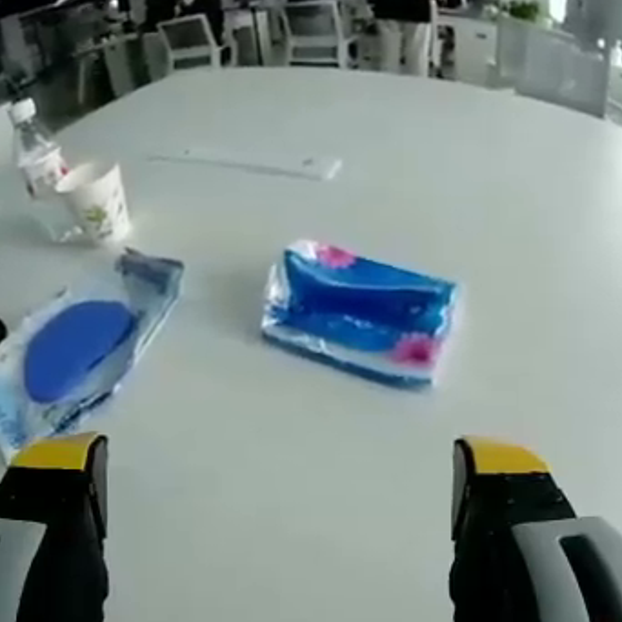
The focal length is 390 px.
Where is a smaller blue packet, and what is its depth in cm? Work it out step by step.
Pixel: (370, 319)
Endpoints: (267, 286), (444, 341)
Apparent span = √((444 − 267)² + (341 − 286)²) = 185 px
True span ≈ 13.5 cm
Distance = focal length × true span / apparent span = 390 × 13.5 / 185 = 28.5 cm
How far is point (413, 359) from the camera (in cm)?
24.5
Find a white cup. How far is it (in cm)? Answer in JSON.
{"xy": [91, 191], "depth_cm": 35.0}
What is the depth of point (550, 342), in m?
0.241
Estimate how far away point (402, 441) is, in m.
0.210
